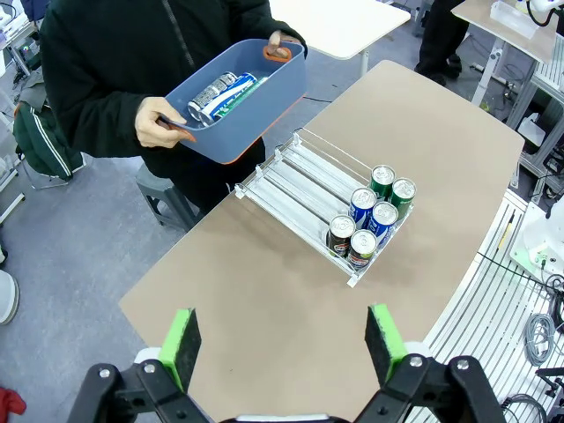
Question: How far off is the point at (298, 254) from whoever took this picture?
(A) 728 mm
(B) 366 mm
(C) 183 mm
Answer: (A)

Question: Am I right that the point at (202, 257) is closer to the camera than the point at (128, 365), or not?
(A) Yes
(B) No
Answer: (A)

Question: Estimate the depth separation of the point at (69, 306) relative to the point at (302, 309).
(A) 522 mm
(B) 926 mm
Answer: (B)

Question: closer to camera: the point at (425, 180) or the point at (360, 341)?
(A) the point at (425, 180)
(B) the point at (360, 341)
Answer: (B)

